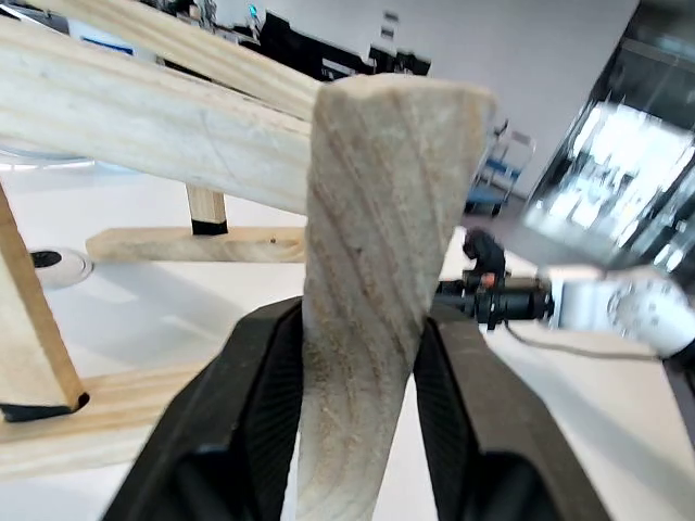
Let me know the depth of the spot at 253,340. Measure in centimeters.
6.6 centimeters
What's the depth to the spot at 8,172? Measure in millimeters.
363 millimeters
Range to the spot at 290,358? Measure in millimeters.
72 millimeters
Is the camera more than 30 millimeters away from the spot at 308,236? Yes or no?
yes
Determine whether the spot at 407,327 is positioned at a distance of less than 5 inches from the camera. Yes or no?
yes
